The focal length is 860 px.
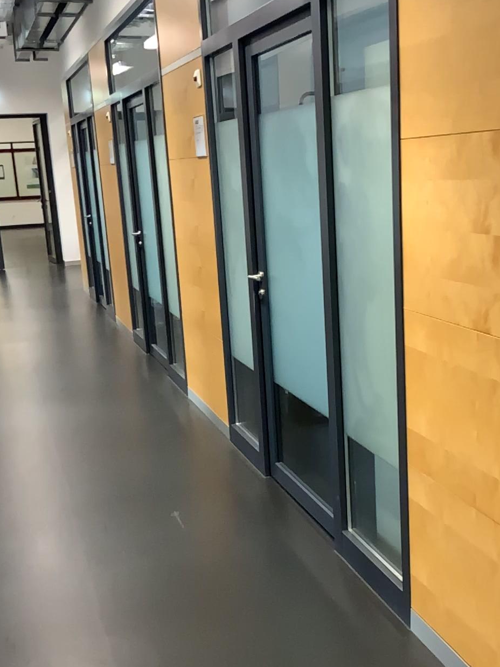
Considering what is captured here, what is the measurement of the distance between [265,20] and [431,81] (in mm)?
1440

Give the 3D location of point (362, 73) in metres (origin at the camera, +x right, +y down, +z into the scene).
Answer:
(0.39, -0.89, 2.96)

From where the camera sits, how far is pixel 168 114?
16.4 ft

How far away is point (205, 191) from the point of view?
475 centimetres

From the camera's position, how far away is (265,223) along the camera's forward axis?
155 inches

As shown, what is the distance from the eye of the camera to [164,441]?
15.6ft

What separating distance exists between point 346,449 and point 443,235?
5.80 ft

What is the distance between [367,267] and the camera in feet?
9.60

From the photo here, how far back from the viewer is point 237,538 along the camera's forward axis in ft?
11.6

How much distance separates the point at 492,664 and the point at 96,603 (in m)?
1.43

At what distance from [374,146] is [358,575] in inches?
60.7

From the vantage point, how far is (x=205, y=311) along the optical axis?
5022 millimetres

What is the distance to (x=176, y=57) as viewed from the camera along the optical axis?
15.7 feet

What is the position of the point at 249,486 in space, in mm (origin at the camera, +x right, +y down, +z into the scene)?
(-1, 726, 4076)

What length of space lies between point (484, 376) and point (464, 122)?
2.13 feet

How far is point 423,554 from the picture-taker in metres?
2.67

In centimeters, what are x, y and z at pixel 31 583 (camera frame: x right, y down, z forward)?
(-82, 93, 324)
